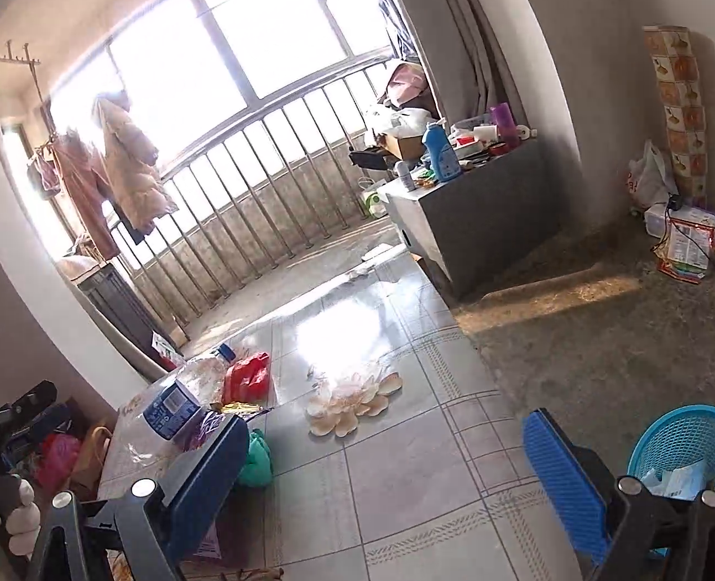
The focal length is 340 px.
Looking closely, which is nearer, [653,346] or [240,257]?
[653,346]

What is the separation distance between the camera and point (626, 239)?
0.973m

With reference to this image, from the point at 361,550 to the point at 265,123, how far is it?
7.699 ft

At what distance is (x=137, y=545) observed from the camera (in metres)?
0.044

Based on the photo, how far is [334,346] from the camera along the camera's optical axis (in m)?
0.433

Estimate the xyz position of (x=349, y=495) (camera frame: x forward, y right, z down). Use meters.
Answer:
(0.247, -0.009, 0.170)

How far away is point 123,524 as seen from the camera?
0.159ft

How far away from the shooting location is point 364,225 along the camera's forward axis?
2281 mm

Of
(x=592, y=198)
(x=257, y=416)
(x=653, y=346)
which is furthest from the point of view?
(x=592, y=198)

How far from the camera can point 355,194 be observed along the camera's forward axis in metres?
2.372

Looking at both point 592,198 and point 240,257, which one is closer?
point 592,198

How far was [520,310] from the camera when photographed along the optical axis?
981 mm

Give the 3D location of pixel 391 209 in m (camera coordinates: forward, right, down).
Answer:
(1.270, 0.125, -0.309)

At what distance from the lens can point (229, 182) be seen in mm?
2164

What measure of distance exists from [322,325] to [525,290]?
82.5 centimetres

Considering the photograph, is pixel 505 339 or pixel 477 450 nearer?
pixel 477 450

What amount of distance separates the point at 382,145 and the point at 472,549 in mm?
1821

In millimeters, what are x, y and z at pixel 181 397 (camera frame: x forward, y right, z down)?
(425, -257, 146)

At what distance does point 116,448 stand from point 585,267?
4.618 feet

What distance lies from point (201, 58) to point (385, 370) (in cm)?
261.4

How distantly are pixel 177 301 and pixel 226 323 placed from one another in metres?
0.707

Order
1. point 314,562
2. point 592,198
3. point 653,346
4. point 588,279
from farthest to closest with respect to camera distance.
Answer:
point 592,198
point 588,279
point 653,346
point 314,562

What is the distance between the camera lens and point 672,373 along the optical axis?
0.533 m
